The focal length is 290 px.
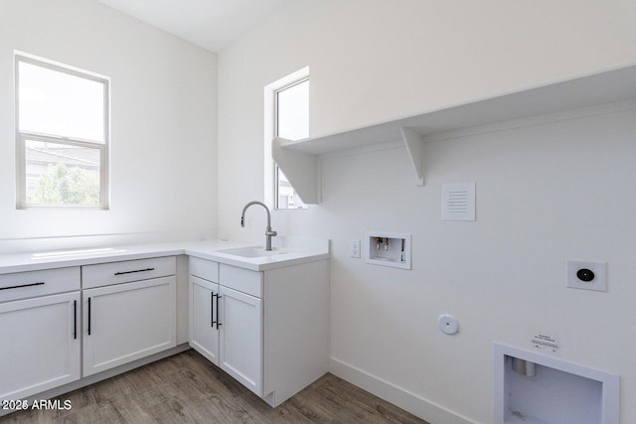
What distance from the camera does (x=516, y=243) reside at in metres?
1.31

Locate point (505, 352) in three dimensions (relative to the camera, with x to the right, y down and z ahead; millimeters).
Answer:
(858, 642, 1329)

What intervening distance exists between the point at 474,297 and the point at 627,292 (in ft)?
1.74

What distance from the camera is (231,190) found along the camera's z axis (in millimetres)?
2957

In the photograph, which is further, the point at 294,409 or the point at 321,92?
the point at 321,92

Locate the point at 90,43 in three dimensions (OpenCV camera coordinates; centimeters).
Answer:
(-184, -137, 235)

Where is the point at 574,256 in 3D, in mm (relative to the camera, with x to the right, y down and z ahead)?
(1041, 181, 1176)

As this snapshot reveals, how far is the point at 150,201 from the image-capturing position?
2.67m

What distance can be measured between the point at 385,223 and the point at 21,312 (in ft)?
6.94

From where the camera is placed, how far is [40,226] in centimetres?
210

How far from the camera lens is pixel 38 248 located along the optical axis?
2.09 meters

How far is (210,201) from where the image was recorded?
10.2 feet

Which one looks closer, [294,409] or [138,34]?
[294,409]

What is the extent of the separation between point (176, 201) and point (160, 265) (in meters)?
0.87

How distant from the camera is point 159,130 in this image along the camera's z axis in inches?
108

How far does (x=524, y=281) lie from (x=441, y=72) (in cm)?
112

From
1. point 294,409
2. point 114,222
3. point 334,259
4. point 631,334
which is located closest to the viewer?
point 631,334

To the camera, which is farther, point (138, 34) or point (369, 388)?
point (138, 34)

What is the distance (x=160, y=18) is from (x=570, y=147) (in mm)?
3151

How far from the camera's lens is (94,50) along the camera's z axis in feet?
7.77

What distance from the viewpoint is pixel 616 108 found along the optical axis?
1.09 metres

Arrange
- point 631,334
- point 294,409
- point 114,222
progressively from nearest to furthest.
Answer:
point 631,334, point 294,409, point 114,222

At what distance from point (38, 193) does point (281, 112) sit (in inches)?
76.8
